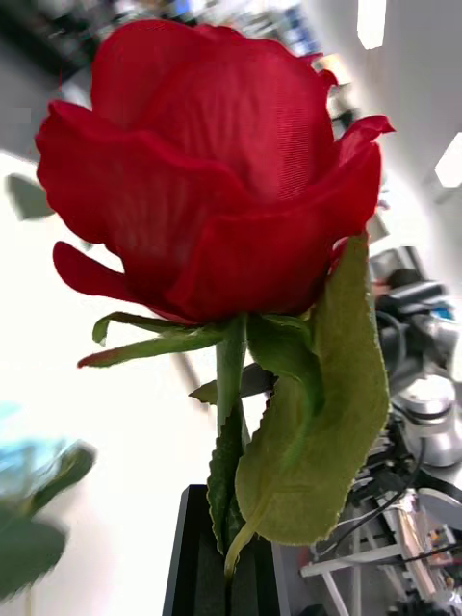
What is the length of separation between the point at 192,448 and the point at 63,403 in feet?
0.885

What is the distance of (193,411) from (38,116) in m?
2.138

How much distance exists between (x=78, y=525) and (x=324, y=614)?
235.8 cm

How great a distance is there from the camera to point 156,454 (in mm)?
550

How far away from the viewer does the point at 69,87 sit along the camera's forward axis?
8.314 ft

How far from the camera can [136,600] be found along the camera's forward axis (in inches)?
16.16

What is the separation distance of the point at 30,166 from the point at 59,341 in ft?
0.986

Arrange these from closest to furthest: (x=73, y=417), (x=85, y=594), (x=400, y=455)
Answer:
(x=85, y=594) < (x=73, y=417) < (x=400, y=455)

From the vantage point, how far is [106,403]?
50.6 cm

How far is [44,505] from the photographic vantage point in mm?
353

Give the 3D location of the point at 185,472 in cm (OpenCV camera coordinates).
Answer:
(-6.9, 25.9, 59.4)

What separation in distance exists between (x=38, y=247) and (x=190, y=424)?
381 mm

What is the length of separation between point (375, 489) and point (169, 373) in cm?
65.8

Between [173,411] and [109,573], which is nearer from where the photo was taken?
[109,573]

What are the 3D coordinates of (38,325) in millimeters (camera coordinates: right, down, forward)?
(-234, 22, 463)

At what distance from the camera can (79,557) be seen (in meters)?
0.375

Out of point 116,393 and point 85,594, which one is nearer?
point 85,594

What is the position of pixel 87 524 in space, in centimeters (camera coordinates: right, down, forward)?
(-15.1, 23.1, 39.9)

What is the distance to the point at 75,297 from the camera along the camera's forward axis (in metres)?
0.550

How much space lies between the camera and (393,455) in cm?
101.8

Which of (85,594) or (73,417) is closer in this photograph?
(85,594)

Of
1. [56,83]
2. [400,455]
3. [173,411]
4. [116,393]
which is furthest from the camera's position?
[56,83]

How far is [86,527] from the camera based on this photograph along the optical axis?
15.60 inches
